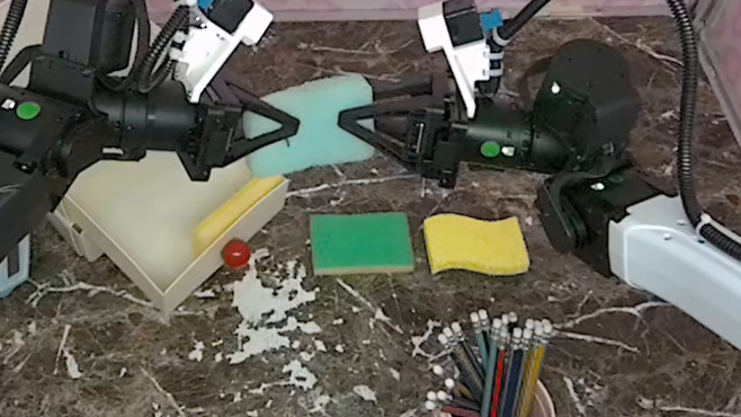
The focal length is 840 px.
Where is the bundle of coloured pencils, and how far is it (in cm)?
(487, 372), 77.7 cm
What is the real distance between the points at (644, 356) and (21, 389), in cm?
66.7
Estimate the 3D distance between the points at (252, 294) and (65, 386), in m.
0.223
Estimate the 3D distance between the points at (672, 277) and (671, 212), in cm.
5.3
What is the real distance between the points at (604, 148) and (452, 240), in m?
0.364
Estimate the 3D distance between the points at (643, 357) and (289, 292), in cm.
38.6
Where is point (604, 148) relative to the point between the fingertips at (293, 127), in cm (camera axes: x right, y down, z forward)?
23.5, 1.2, -7.1
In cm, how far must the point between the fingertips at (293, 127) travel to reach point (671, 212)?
29.5
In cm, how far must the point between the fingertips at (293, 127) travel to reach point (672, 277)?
30.5
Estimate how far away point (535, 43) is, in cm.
120.3
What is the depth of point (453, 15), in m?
0.658
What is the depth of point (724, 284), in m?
0.535
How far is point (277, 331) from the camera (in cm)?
93.2
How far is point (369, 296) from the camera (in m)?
0.956
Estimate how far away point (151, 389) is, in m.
0.890
